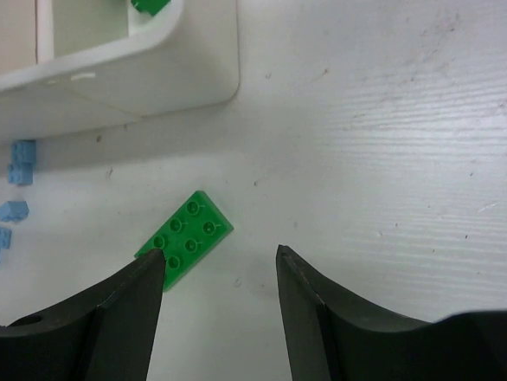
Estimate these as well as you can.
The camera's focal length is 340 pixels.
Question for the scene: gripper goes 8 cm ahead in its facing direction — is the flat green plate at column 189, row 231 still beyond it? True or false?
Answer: False
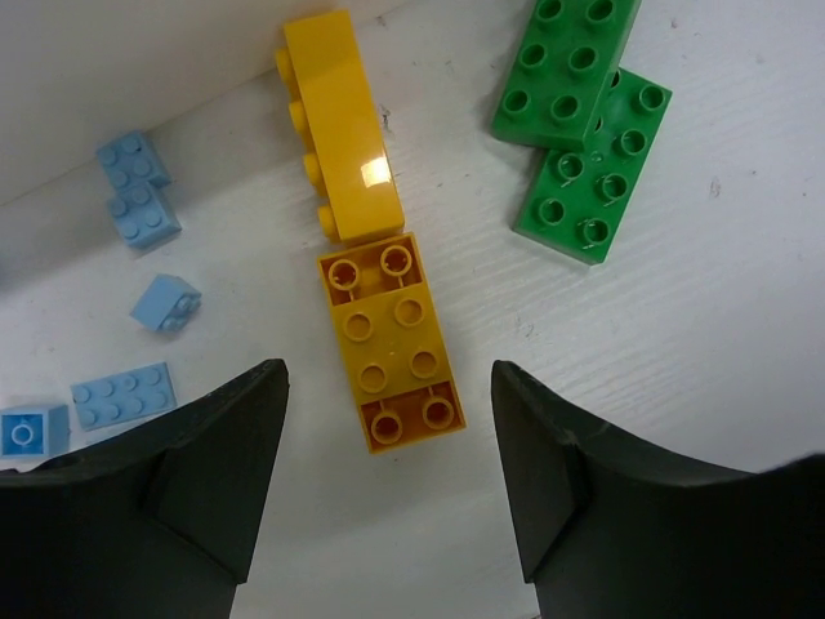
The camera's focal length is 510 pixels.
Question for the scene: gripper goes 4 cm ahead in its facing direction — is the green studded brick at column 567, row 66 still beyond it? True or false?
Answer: True
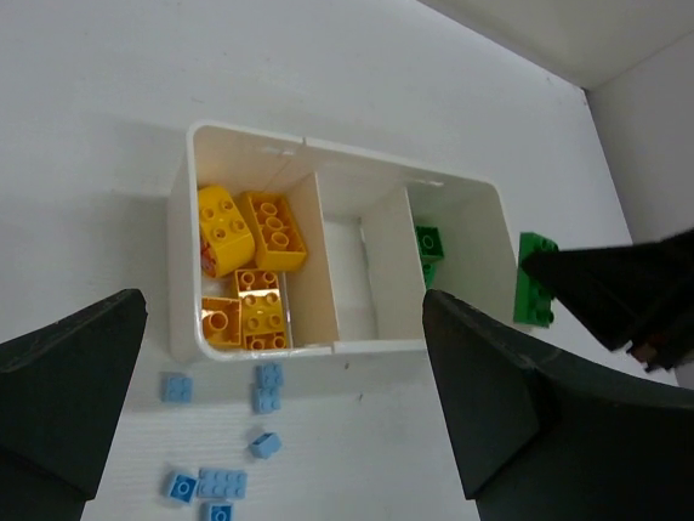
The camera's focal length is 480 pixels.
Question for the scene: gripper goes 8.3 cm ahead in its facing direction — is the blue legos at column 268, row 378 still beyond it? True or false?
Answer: False
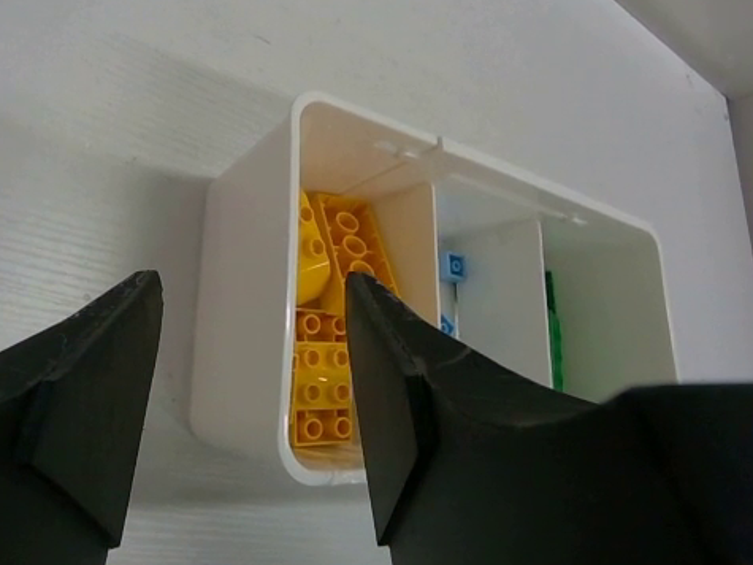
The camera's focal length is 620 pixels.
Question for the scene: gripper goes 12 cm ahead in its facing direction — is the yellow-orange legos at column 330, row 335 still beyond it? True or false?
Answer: False
